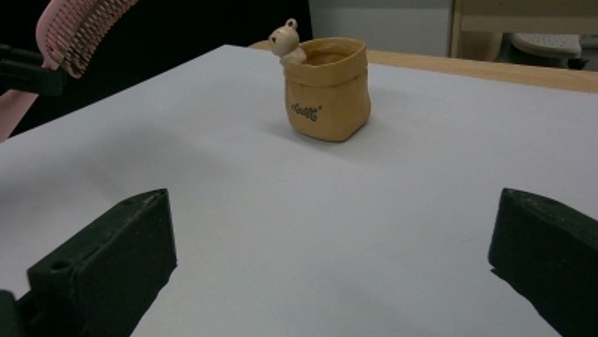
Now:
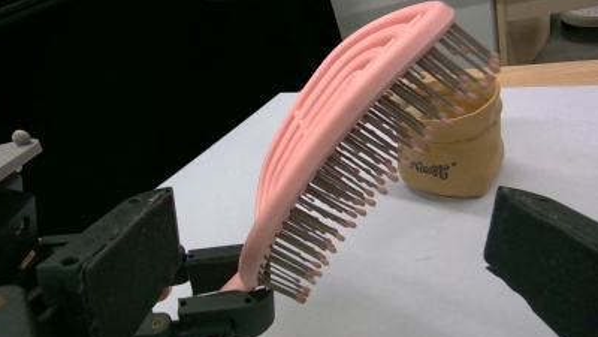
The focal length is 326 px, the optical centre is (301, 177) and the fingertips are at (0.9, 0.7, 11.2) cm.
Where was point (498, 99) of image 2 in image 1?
[362, 57]
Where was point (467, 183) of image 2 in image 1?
[331, 127]
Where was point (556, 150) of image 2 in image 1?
[411, 116]
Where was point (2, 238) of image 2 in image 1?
out of view
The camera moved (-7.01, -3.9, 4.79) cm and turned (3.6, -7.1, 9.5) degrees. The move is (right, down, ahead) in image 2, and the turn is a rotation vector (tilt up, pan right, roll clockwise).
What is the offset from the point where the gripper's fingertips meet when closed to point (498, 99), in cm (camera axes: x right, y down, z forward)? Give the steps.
In image 1: (362, 57)
Lens distortion: small
Corrected for the turn = (362, 57) rotated by (-3.6, 7.1, -9.5) degrees = (384, 65)
Disparity in x = 384 - 498 = -114 px
Pixels from centre = 384 - 301 = 83 px
Depth = (focal length × move right - pixels from centre × move ahead) / disparity = (326 × (-7.01) - 83 × 4.79) / (-114) = (-2285.26 - 397.57) / (-114) = -2682.83 / (-114) = 23.5 cm
Right of the camera = (x - centre x) × depth / focal length = (498 - 301) × 23.5 / 326 = 14.2 cm
Down from the camera = (y - centre y) × depth / focal length = (99 - 177) × 23.5 / 326 = -5.6 cm
From the fingertips = (right, down, depth) - fingertips = (14.2, -5.6, 23.5) - (0.9, 0.7, 11.2) = (13.3, -6.3, 12.3) cm
Between the fingers? no
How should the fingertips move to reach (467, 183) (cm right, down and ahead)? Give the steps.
In image 1: (331, 127)
Lens distortion: small
Corrected for the turn = (331, 127) rotated by (-3.6, 7.1, -9.5) degrees = (365, 139)
Disparity in x = 365 - 467 = -102 px
Pixels from centre = 365 - 301 = 64 px
Depth = (focal length × move right - pixels from centre × move ahead) / disparity = (326 × (-7.01) - 64 × 4.79) / (-102) = (-2285.26 - 306.56) / (-102) = -2591.82 / (-102) = 25.4 cm
Right of the camera = (x - centre x) × depth / focal length = (467 - 301) × 25.4 / 326 = 12.9 cm
Down from the camera = (y - centre y) × depth / focal length = (183 - 177) × 25.4 / 326 = 0.5 cm
From the fingertips = (right, down, depth) - fingertips = (12.9, 0.5, 25.4) - (0.9, 0.7, 11.2) = (12.0, -0.2, 14.2) cm
Between the fingers? no
